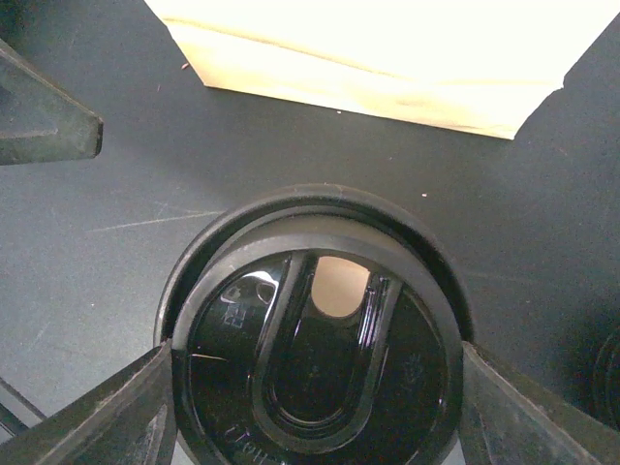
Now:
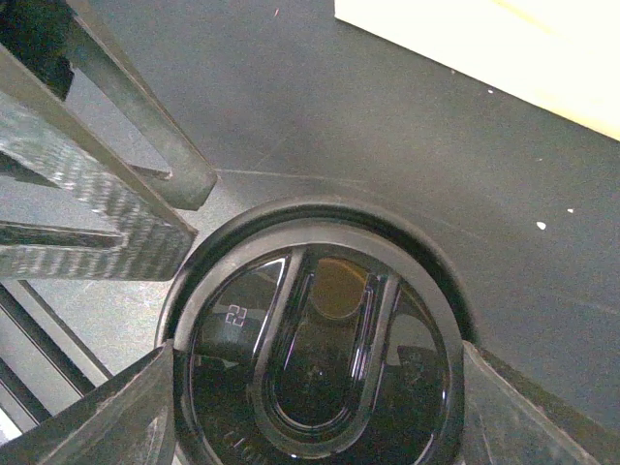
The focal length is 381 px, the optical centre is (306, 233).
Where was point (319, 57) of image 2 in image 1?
[197, 116]
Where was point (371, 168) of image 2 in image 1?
[252, 195]
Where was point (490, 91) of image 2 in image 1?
[339, 112]
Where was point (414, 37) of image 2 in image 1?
[264, 83]
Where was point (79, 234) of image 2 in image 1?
moved
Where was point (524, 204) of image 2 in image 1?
[384, 198]
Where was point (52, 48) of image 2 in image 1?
out of view
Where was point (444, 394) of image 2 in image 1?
moved
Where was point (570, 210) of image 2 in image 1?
[424, 195]
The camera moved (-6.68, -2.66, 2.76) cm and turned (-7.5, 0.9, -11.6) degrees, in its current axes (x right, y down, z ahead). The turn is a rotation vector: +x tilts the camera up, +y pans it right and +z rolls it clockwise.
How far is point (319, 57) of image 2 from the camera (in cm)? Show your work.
Same point in image 1: (197, 116)
Lens distortion: small
Without the rotation = (197, 116) rotated by (7.5, -0.9, 11.6) degrees = (217, 37)
Parallax in x = 217 - 319 = -102 px
Pixels from centre = 217 - 306 = -89 px
Depth = (focal length * move right - pixels from centre * move ahead) / parallax = (381 * (-6.68) - (-89) * 2.76) / (-102) = (-2545.08 - (-245.64)) / (-102) = -2299.44 / (-102) = 22.5 cm
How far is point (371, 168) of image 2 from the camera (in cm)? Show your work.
Same point in image 1: (252, 195)
Lens distortion: small
Without the rotation = (252, 195) rotated by (7.5, -0.9, 11.6) degrees = (259, 133)
Parallax in x = 259 - 371 = -112 px
Pixels from centre = 259 - 306 = -47 px
Depth = (focal length * move right - pixels from centre * move ahead) / parallax = (381 * (-6.68) - (-47) * 2.76) / (-112) = (-2545.08 - (-129.72)) / (-112) = -2415.36 / (-112) = 21.6 cm
